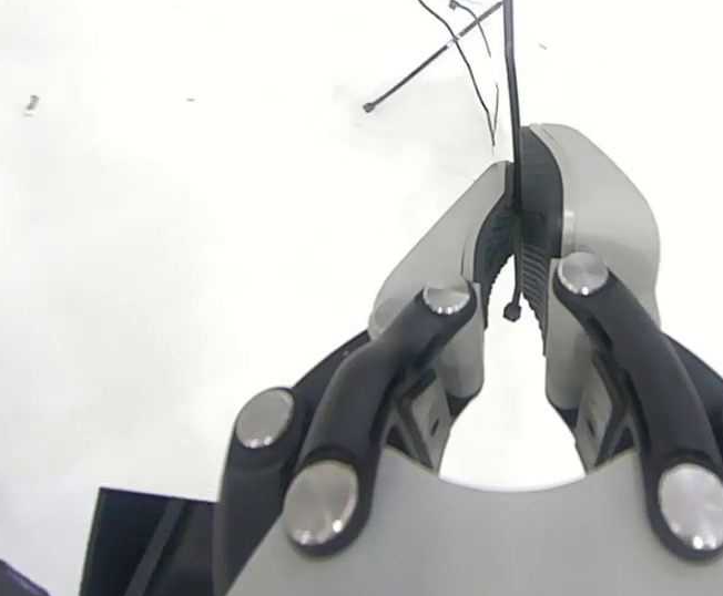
Of point (686, 149) and point (54, 475), is the latter farther from the camera?
[A] No
[B] Yes
[B] Yes
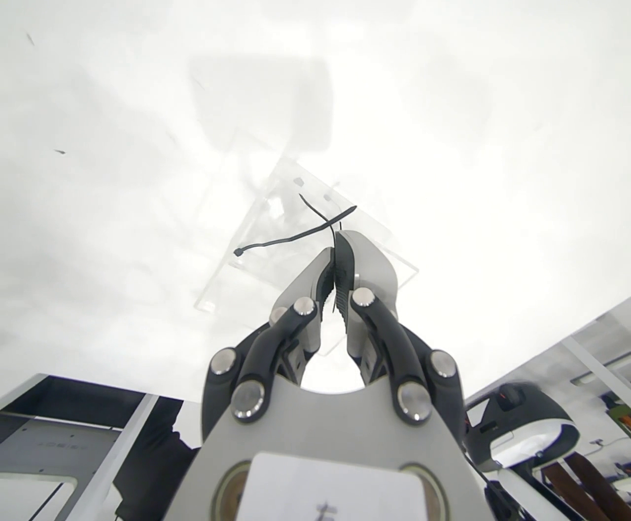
Of point (181, 347) and point (303, 64), is the latter farther from the camera?
[A] Yes
[B] No
[B] No
